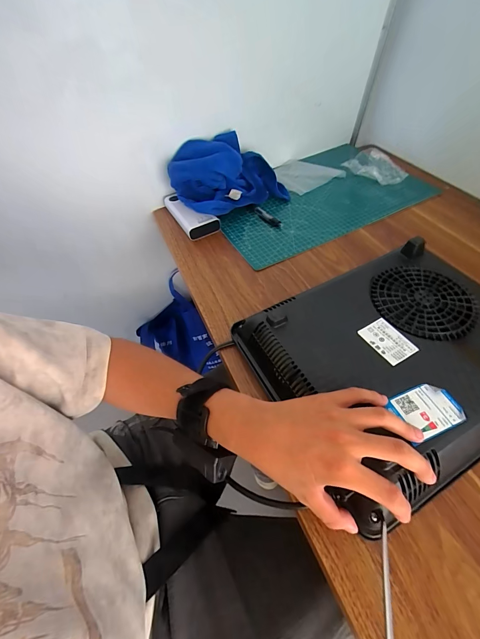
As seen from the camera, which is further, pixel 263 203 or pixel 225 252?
pixel 263 203

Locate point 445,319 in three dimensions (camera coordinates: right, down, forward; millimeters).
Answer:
(246, 0, 354)

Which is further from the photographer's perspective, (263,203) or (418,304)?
(263,203)

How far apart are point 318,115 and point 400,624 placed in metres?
0.917

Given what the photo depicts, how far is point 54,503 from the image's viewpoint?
274 mm

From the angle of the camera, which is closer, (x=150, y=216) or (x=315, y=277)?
(x=315, y=277)

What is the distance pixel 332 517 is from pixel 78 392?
0.878 feet

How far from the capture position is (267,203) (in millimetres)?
627

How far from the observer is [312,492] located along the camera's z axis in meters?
0.249

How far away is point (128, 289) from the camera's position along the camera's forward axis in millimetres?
896

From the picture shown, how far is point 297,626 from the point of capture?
1.116ft

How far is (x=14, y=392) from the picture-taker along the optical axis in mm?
253

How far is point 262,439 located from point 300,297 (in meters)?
0.197

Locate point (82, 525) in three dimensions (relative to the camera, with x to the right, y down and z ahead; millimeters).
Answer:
(-153, 202, 288)

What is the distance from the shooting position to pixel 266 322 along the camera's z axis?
36.3cm

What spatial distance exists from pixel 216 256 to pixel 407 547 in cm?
46.9

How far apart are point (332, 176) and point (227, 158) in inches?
10.20

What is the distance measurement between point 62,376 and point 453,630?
0.392 meters

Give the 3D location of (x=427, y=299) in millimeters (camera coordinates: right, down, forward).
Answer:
(236, -25, 371)

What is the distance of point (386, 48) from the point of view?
633 mm

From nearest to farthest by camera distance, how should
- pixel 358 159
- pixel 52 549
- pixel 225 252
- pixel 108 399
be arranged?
pixel 52 549
pixel 108 399
pixel 225 252
pixel 358 159

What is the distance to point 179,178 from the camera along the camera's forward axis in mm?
574

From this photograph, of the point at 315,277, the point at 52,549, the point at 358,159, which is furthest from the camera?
the point at 358,159
